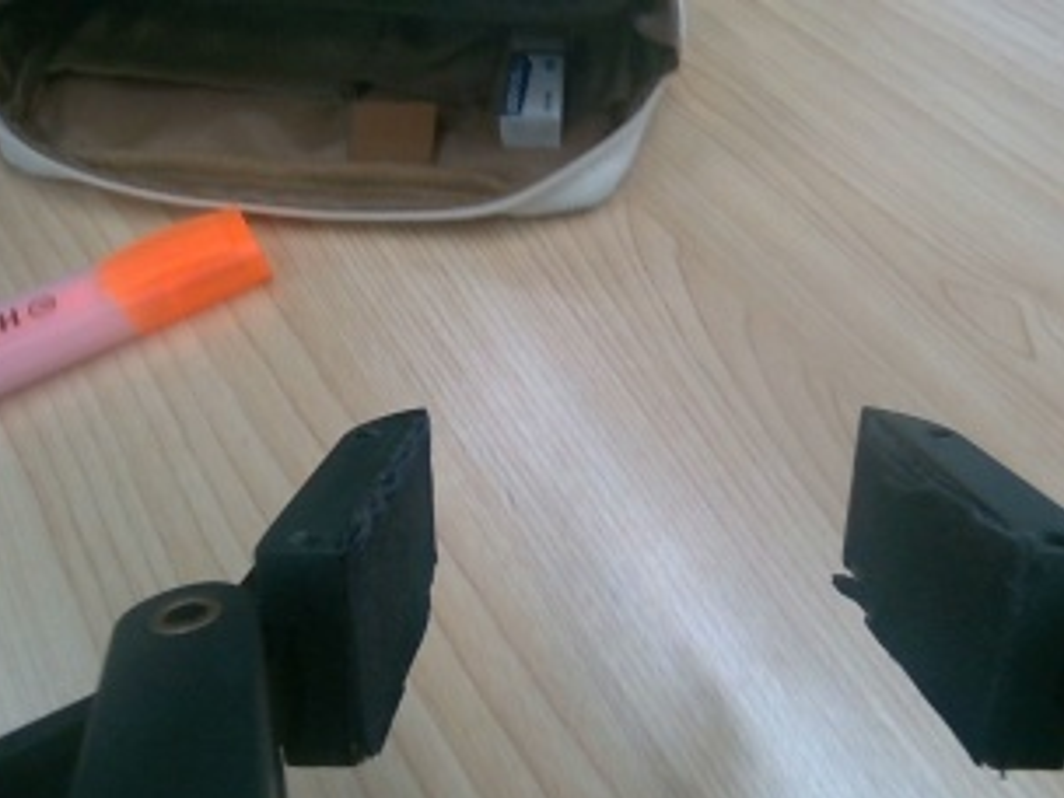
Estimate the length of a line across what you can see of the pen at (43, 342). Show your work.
Physical size ≈ 2.1 cm
Edges: (24, 296), (55, 370)
Size in pixels = sqrt((55 - 24)^2 + (370 - 296)^2) = 80 px
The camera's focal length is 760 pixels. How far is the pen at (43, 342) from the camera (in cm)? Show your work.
Distance = focal length * physical size / size in pixels = 760 * 2.1 / 80 = 19.9 cm
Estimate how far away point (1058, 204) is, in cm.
22.6
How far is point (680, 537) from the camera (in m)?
0.176
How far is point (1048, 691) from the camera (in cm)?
7.2
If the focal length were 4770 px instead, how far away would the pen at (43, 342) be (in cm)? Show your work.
Distance = focal length * physical size / size in pixels = 4770 * 2.1 / 80 = 125.2 cm
